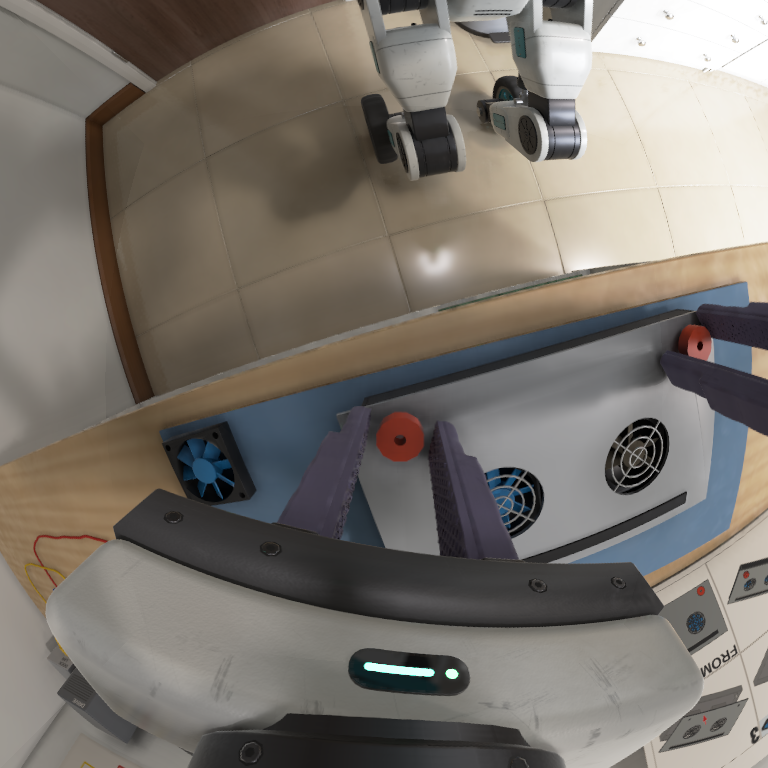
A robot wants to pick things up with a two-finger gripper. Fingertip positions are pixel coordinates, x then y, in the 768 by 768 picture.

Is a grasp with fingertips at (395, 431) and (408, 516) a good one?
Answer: No

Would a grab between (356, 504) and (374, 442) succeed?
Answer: No

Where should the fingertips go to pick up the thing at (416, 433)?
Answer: [[360, 429], [440, 432]]

